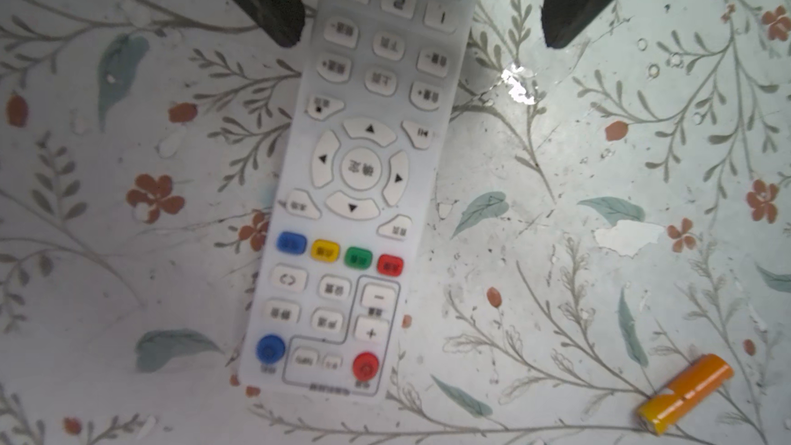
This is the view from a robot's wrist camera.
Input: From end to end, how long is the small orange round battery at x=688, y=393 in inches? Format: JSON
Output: {"value_in": 1.7}
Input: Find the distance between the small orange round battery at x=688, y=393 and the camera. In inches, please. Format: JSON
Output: {"value_in": 5.1}
